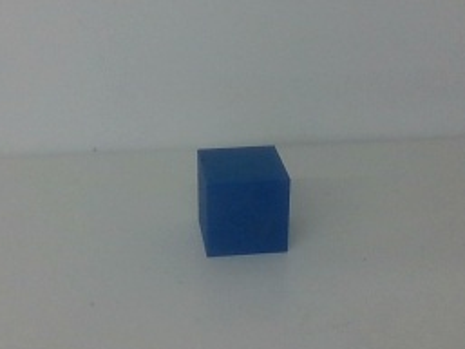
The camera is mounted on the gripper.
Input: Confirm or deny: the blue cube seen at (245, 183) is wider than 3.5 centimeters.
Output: yes
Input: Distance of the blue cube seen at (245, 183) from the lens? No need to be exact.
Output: 0.48 meters
